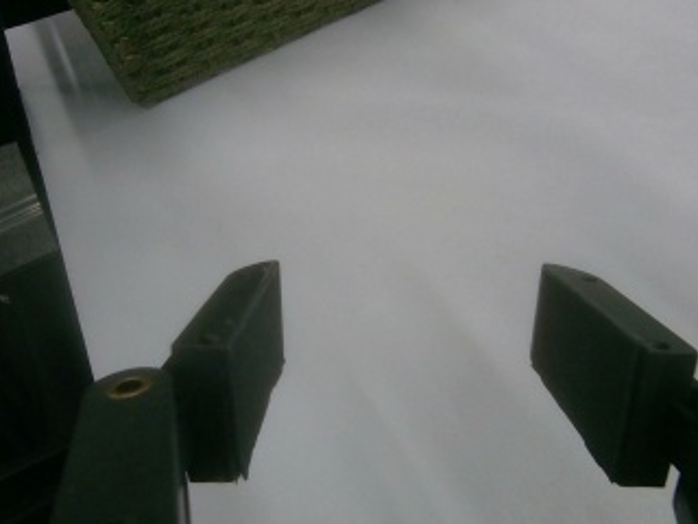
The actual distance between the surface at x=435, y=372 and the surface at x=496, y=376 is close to 1.0 inches.
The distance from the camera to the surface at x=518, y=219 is 9.5 inches.
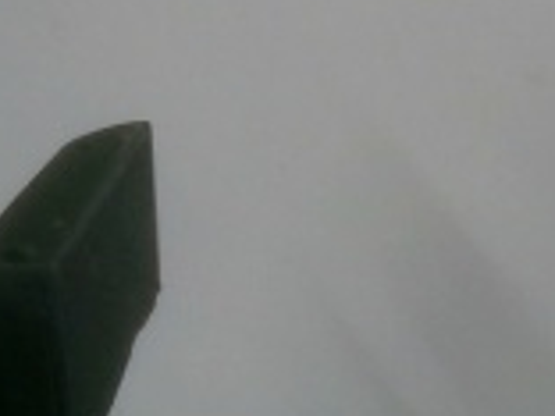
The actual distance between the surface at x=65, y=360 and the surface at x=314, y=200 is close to 5.5 inches.
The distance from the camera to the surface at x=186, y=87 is 9.2 inches.
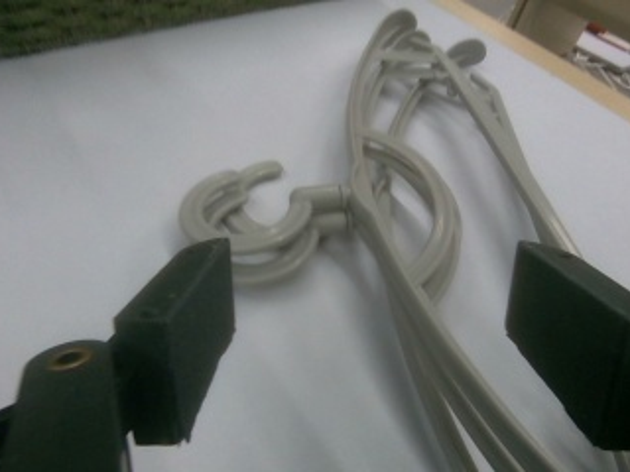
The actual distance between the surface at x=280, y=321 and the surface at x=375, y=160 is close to 4.7 inches.
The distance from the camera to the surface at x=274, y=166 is 10.1 inches.
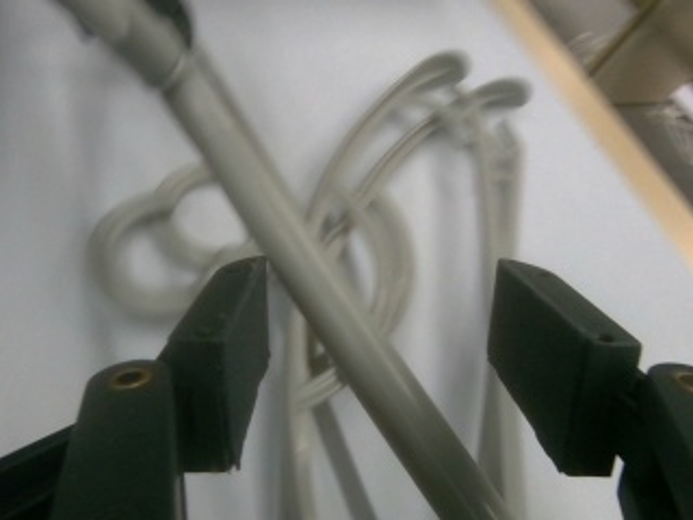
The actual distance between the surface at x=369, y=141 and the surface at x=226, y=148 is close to 7.6 inches.
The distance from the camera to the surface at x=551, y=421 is 3.2 inches.
